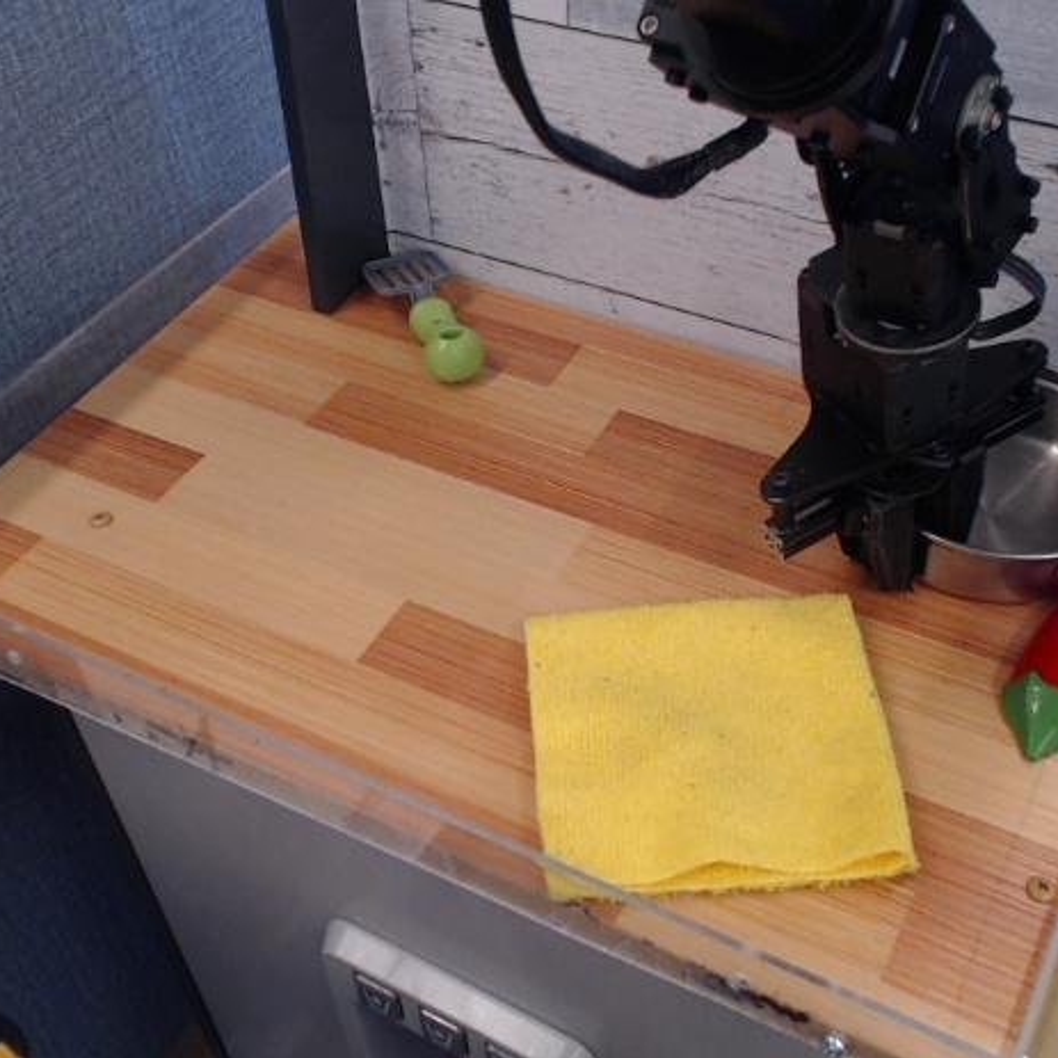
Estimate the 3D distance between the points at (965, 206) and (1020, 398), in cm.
11.9
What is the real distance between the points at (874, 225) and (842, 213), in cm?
1.0
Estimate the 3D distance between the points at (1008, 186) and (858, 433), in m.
0.09
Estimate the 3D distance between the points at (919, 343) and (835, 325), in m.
0.03
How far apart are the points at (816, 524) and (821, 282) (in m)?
0.07
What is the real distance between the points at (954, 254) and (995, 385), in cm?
7.2
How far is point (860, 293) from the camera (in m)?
0.38
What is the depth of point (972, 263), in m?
0.36
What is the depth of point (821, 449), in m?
0.42
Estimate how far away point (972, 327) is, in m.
0.38
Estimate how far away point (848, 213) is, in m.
0.37
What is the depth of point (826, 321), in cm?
41.0
